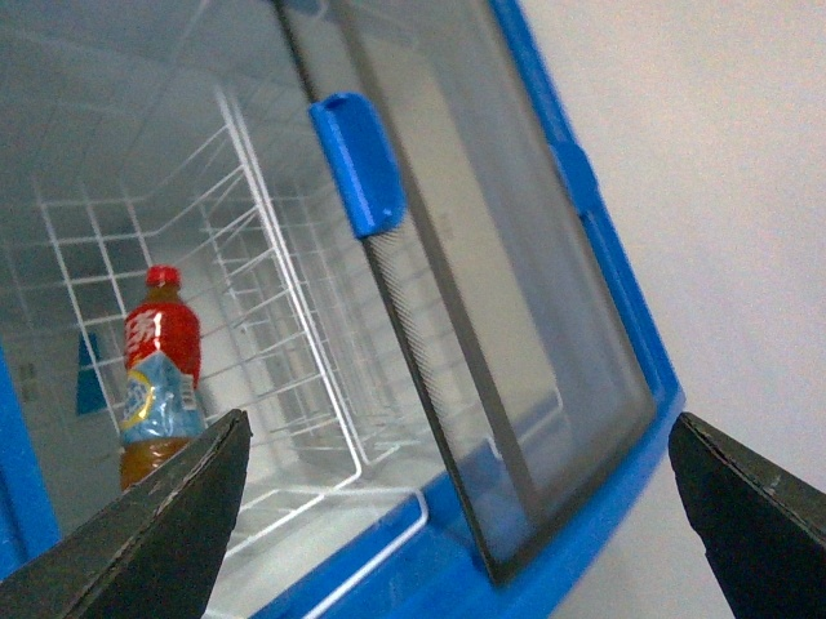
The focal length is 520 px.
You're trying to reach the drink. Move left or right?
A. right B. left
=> B
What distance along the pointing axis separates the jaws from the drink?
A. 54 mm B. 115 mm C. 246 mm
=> C
